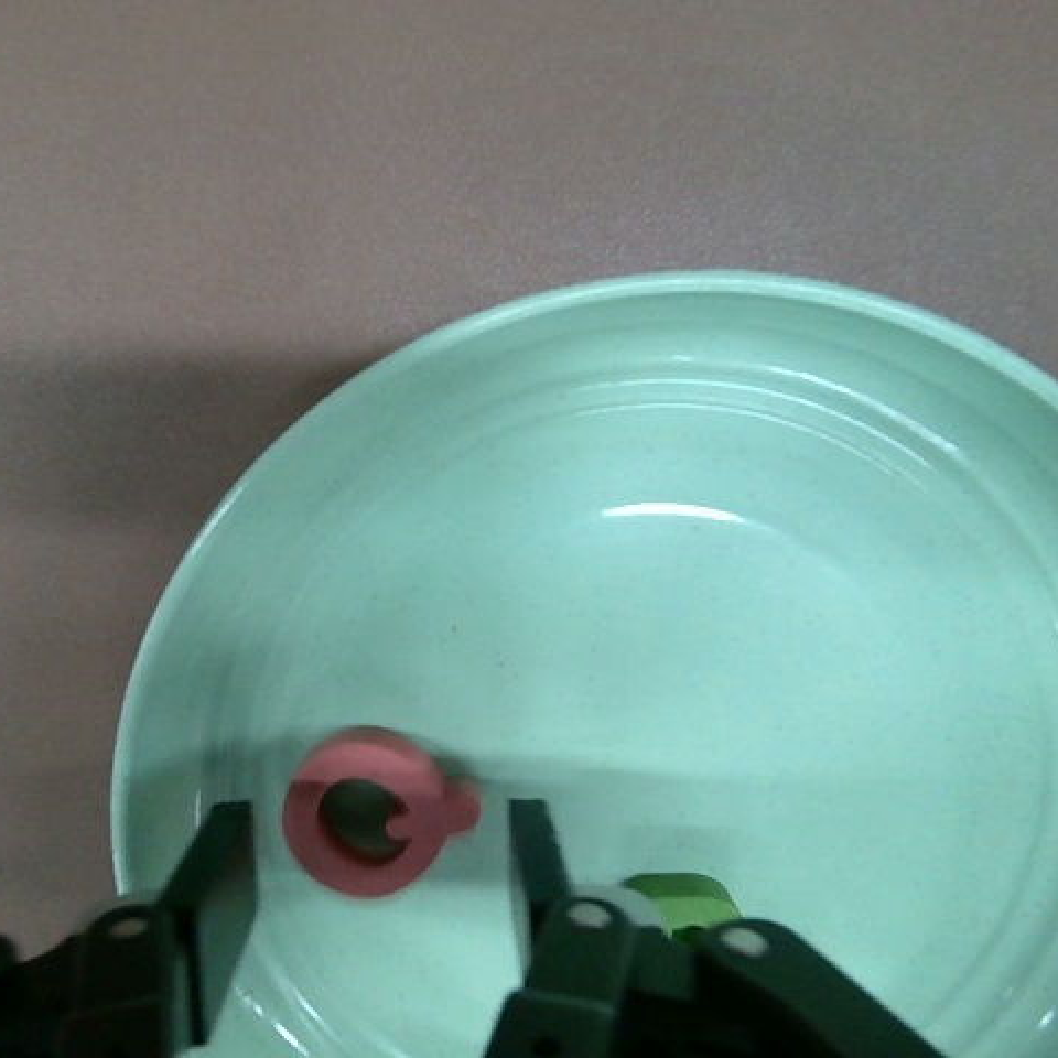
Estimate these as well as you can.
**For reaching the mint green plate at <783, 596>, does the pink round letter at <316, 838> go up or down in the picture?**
up

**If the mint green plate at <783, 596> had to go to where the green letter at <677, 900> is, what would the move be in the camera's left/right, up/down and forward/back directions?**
left by 1.8 cm; down by 5.9 cm; forward by 0.5 cm

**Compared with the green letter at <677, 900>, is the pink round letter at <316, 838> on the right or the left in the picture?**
left

